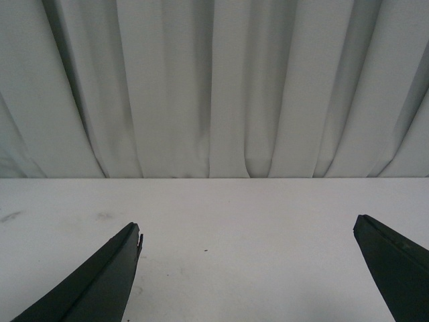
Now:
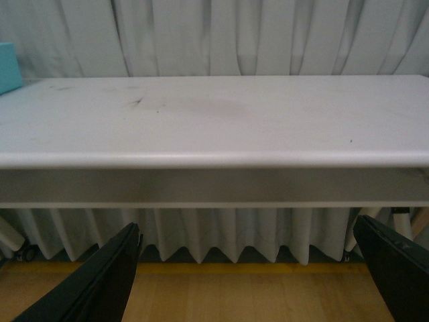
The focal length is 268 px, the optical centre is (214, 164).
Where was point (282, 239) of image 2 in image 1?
hidden
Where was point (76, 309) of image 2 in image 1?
on the gripper
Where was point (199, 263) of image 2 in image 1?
hidden
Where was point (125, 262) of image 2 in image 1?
on the gripper
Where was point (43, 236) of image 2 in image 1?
hidden
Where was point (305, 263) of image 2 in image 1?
hidden
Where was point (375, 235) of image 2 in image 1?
on the gripper
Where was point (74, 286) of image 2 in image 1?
on the gripper
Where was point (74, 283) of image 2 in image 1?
on the gripper
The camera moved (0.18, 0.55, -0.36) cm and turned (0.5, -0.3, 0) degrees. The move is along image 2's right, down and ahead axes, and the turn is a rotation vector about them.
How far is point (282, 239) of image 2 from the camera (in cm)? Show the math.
Match in image 1: hidden, so can't triangulate
Depth ≈ 94.0 cm
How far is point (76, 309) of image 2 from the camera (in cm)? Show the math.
Match in image 1: it moves with the camera, so can't triangulate
Depth ≈ 6.5 cm
